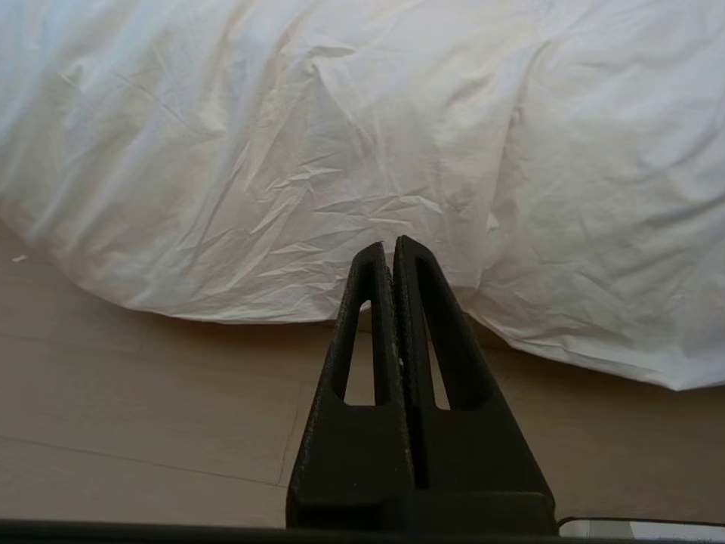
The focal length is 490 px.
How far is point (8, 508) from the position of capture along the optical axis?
73.5 cm

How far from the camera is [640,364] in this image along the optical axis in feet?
1.984

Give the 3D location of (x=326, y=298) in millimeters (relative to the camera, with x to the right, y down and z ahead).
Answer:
(-46, 34, 632)

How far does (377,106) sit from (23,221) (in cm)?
51.3

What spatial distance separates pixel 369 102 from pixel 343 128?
0.037m

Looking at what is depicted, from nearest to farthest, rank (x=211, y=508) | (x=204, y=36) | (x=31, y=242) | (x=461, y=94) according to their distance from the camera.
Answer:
(x=461, y=94)
(x=204, y=36)
(x=31, y=242)
(x=211, y=508)

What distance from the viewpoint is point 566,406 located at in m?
0.841

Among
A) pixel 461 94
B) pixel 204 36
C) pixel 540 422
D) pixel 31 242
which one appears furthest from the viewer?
pixel 540 422

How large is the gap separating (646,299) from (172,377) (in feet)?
2.453

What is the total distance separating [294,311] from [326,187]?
0.177 m

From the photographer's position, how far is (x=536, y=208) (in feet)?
1.740

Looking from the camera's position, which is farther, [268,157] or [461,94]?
[268,157]

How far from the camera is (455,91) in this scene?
1.635 feet

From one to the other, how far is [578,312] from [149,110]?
21.52 inches

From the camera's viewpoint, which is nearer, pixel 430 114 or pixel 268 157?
pixel 430 114

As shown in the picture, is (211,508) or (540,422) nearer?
(211,508)

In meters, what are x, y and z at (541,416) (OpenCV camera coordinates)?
(0.297, 0.241, 0.832)

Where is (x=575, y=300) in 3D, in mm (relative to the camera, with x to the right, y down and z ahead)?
(243, 33, 574)

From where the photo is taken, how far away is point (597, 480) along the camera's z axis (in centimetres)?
76.5

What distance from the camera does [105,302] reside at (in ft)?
3.223

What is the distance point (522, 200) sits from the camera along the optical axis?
0.531 m

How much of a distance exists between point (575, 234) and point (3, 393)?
3.136 feet

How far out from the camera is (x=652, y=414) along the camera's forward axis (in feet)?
2.735
